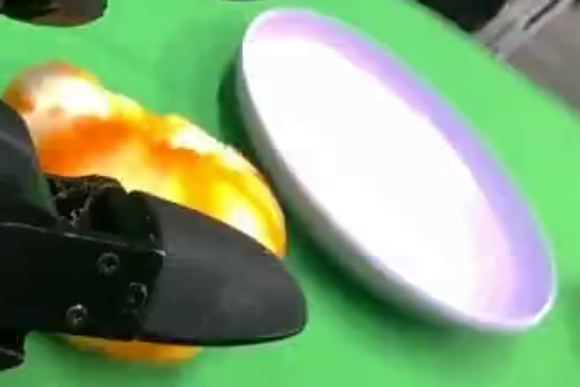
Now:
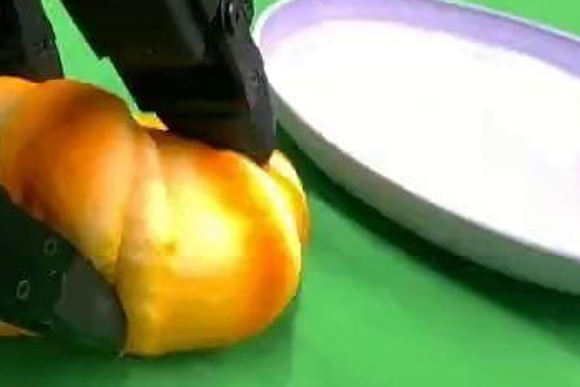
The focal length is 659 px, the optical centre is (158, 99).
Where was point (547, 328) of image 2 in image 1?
[377, 319]
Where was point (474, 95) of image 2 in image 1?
[369, 128]
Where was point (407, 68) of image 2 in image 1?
[330, 92]
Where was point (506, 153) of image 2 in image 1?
[379, 184]
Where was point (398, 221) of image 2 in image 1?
[310, 226]
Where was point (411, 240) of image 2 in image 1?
[312, 239]
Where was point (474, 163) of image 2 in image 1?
[359, 187]
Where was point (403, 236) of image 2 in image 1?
[308, 235]
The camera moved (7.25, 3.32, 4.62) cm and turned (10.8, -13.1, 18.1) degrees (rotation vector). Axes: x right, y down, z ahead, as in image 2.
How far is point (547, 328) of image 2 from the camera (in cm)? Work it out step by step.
In image 1: (377, 319)
Lens distortion: too large to triangulate
Depth: about 17.1 cm
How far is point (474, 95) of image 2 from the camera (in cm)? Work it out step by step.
In image 1: (369, 128)
Lens distortion: small
Without the rotation = (369, 128) rotated by (-10.8, 13.1, -18.1) degrees = (574, 161)
Disparity in x = 574 - 474 = 100 px
Pixels from centre = 574 - 158 = 416 px
Depth = (focal length * move right - pixels from centre * move ahead) / disparity = (659 * 7.25 - 416 * 4.62) / 100 = (4777.75 - 1921.92) / 100 = 2855.83 / 100 = 28.6 cm
